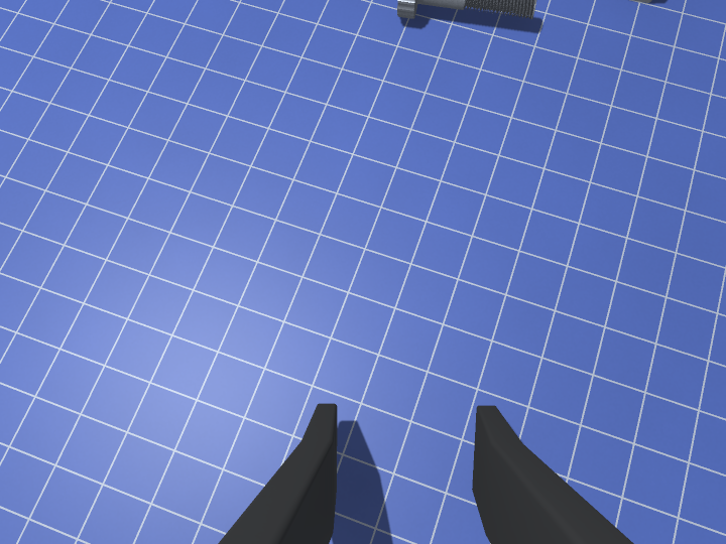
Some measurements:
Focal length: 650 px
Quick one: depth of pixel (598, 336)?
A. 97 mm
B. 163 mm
B. 163 mm

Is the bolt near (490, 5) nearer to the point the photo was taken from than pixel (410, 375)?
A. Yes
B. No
B. No

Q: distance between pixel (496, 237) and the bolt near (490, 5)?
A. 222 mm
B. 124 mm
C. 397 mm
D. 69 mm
D. 69 mm

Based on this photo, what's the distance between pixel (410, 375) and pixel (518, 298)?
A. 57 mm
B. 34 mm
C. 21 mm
B. 34 mm

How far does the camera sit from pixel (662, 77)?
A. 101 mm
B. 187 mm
B. 187 mm

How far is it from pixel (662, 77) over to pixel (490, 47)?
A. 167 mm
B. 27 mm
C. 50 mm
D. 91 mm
C. 50 mm

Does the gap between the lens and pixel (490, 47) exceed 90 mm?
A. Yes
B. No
A. Yes

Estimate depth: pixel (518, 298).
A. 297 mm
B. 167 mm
B. 167 mm

